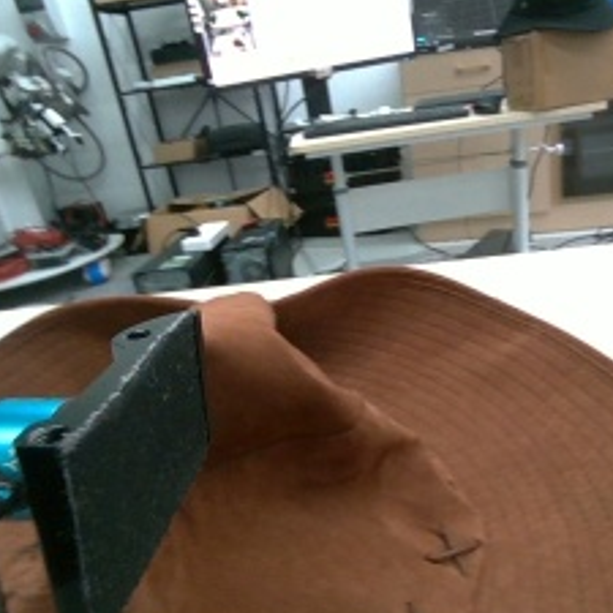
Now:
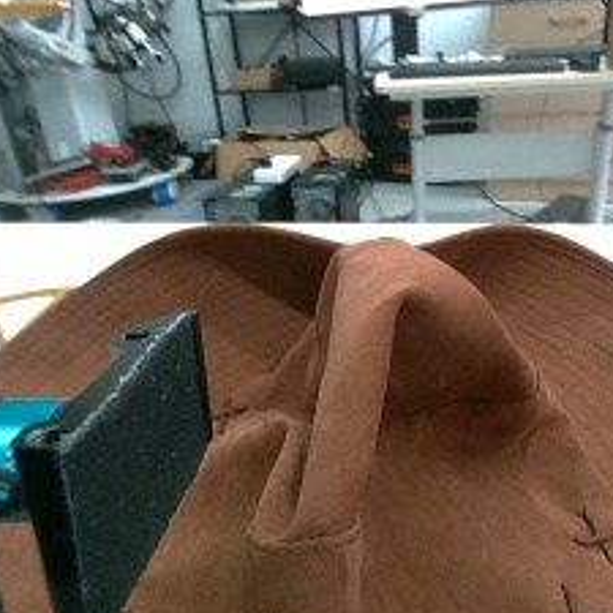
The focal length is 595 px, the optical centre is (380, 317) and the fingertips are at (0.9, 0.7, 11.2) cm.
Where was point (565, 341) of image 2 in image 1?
[441, 371]
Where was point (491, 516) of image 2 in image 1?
[336, 546]
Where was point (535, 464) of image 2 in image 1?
[389, 490]
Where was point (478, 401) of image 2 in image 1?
[304, 437]
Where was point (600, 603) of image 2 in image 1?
out of view
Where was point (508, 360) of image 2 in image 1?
[313, 394]
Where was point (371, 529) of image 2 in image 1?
[200, 574]
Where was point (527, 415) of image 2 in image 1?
[358, 444]
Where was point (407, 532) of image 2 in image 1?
[240, 572]
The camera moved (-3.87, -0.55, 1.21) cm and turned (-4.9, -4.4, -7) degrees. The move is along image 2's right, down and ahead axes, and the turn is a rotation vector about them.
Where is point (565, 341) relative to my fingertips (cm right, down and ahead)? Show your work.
Same point in image 1: (441, 371)
Lens distortion: small
With the camera's turn undone = (441, 371) rotated by (4.9, 4.4, 7) degrees = (483, 330)
Disparity in x = 483 − 565 = -82 px
Pixels from centre = 483 − 380 = 103 px
Depth = (focal length × move right − pixels from centre × move ahead) ÷ disparity = (595 × (-3.87) − 103 × 1.21) ÷ (-82) = (-2302.65 − 124.63) ÷ (-82) = -2427.28 ÷ (-82) = 29.6 cm
Right of the camera = (x − centre x) × depth ÷ focal length = (565 − 380) × 29.6 ÷ 595 = 9.2 cm
Down from the camera = (y − centre y) × depth ÷ focal length = (341 − 317) × 29.6 ÷ 595 = 1.2 cm
From the fingertips = (right, down, depth) − fingertips = (9.2, 1.2, 29.6) − (0.9, 0.7, 11.2) = (8.3, 0.5, 18.4) cm
Between the fingers? no
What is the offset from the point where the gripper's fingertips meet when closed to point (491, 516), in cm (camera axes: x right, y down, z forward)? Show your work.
Same point in image 1: (336, 546)
Lens distortion: small
With the camera's turn undone = (336, 546) rotated by (4.9, 4.4, 7) degrees = (359, 485)
Disparity in x = 359 − 491 = -132 px
Pixels from centre = 359 − 380 = -21 px
Depth = (focal length × move right − pixels from centre × move ahead) ÷ disparity = (595 × (-3.87) − (-21) × 1.21) ÷ (-132) = (-2302.65 − (-25.41)) ÷ (-132) = -2277.24 ÷ (-132) = 17.3 cm
Right of the camera = (x − centre x) × depth ÷ focal length = (491 − 380) × 17.3 ÷ 595 = 3.2 cm
Down from the camera = (y − centre y) × depth ÷ focal length = (516 − 317) × 17.3 ÷ 595 = 5.8 cm
From the fingertips = (right, down, depth) − fingertips = (3.2, 5.8, 17.3) − (0.9, 0.7, 11.2) = (2.3, 5.1, 6.1) cm
Between the fingers? no
